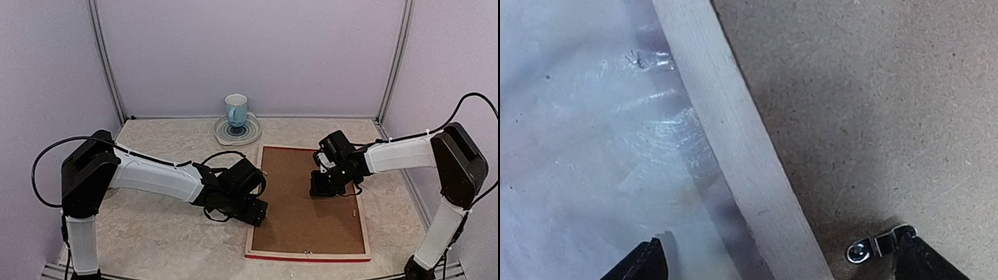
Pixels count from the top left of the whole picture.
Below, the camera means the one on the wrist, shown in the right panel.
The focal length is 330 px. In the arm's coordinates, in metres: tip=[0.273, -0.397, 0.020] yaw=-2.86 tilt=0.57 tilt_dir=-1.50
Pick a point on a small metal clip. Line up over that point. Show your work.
Small metal clip: at (874, 247)
Spot straight below the gripper: (779, 259)
Error right in the image: about 0.031 m
Error up in the image: about -0.001 m
Image right, in the arm's axes = (cos(yaw), sin(yaw)) = (cos(-2.86), sin(-2.86)) = (-0.961, -0.278)
Image up, in the arm's axes = (-sin(yaw), cos(yaw)) = (0.278, -0.961)
Move = error right * image right + error up * image up = 0.031 * (-0.961, -0.278) + (-0.001) * (0.278, -0.961) = (-0.030, -0.008) m
New position = tip + move = (0.273, -0.397) + (-0.030, -0.008) = (0.243, -0.405) m
Length of the move = sqrt((-0.030)^2 + (-0.008)^2) = 0.031 m
Lined up already (within 0.02 m)? 0.031 >= 0.02, so no
